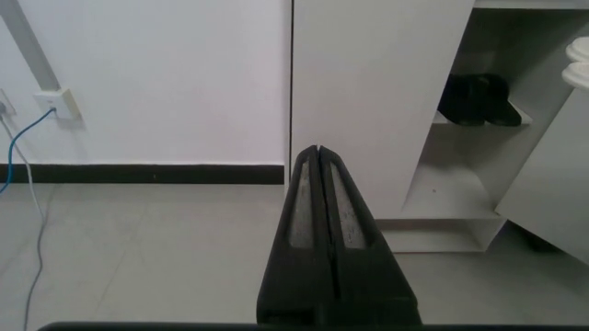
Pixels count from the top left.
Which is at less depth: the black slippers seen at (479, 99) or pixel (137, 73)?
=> the black slippers seen at (479, 99)
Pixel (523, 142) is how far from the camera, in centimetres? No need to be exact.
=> 64 centimetres
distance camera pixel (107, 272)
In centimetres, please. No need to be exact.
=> 75 centimetres
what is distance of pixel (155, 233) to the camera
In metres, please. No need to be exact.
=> 0.83 metres
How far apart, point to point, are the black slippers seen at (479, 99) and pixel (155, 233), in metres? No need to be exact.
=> 0.87 metres
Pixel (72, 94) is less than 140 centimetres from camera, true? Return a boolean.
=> true
